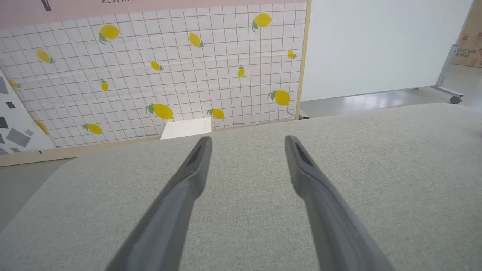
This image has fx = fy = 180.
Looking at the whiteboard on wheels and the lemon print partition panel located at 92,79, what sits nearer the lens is the lemon print partition panel.
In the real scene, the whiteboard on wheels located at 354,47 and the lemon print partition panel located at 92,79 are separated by one hundred thirty-six centimetres, point to point.
